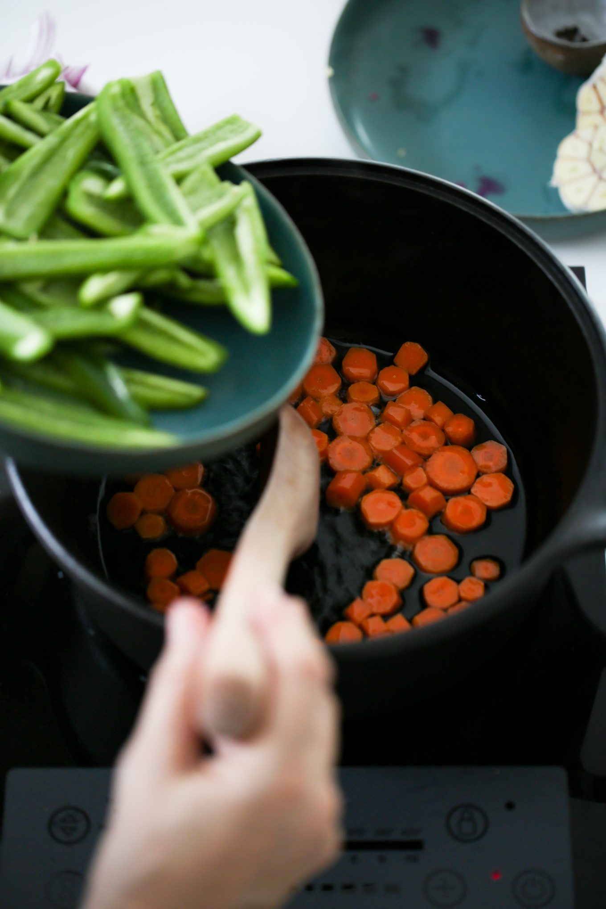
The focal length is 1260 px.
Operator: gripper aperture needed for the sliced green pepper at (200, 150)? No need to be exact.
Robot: 16 mm
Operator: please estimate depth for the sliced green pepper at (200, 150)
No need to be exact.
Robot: 534 mm
